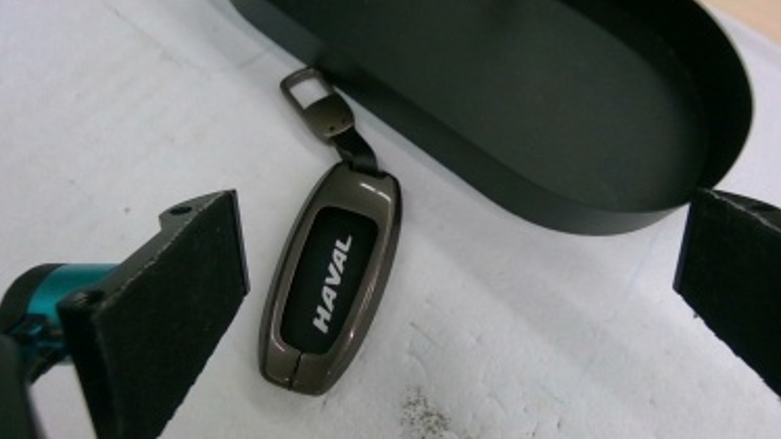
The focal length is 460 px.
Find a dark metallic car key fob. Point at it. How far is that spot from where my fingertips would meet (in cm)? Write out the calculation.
Where the fingertips would meet: at (446, 214), depth ≈ 11.2 cm
Dark metallic car key fob: at (333, 272), depth ≈ 17.0 cm
Ahead = object depth − fingertip depth = 17.0 − 11.2 = 5.8 cm
Right of the fingertips ≈ -3.8 cm
Down from the fingertips ≈ 2.5 cm
Distance = √(ahead² + right² + down²) = √(5.8² + (-3.8)² + 2.5²) = 7.4 cm
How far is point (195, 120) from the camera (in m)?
0.205
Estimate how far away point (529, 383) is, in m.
0.175
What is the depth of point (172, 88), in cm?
21.1
